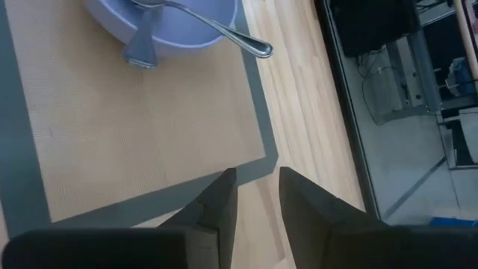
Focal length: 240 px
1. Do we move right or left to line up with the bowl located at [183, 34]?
left
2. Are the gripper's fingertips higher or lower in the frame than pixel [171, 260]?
higher
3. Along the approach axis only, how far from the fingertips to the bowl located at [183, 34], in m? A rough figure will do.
0.19
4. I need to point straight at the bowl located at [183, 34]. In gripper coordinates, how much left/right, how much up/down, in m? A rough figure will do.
left by 0.07 / up by 0.07
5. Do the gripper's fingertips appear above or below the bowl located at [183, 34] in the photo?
below
